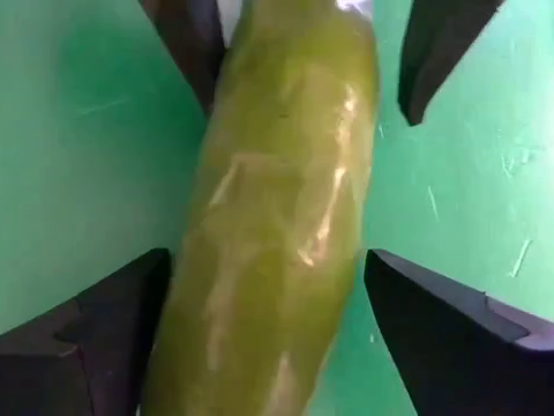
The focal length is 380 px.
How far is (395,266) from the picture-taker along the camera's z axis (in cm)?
9.4

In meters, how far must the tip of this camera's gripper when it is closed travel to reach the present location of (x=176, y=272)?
0.034

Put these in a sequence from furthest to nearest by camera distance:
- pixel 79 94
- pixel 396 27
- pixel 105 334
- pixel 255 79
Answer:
pixel 396 27, pixel 79 94, pixel 255 79, pixel 105 334

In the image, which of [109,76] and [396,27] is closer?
[109,76]

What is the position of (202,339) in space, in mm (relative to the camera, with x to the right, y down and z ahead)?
(-16, 28, 78)

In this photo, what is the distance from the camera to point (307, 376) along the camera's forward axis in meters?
0.085

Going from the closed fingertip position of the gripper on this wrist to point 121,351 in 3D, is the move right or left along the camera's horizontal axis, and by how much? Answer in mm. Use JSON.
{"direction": "left", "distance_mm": 32}

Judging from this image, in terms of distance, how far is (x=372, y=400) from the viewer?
0.350 feet

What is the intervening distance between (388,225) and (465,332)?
52 millimetres

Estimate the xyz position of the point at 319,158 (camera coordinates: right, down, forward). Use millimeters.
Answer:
(9, -11, 86)

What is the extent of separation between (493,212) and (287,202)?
8.1 cm

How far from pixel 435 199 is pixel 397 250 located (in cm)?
2.2

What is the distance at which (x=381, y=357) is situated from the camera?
0.110m

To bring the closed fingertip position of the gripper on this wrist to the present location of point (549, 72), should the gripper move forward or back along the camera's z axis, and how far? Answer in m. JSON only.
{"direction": "forward", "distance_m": 0.034}

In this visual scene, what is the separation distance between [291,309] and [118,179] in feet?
0.212

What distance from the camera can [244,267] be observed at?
0.080 metres

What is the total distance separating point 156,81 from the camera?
116 mm

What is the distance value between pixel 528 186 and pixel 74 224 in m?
0.145

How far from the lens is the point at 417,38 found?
94 mm

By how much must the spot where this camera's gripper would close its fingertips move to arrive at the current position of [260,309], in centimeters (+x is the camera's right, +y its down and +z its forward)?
(-0.4, 0.2, -3.1)

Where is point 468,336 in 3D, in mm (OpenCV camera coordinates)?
(34, 23, 70)

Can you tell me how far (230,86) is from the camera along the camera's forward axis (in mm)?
91

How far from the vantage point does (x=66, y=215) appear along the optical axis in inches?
4.03

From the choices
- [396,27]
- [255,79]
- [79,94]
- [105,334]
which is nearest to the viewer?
[105,334]

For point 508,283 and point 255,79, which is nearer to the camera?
point 255,79

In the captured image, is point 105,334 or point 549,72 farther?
point 549,72

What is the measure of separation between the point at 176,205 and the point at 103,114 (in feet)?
0.120
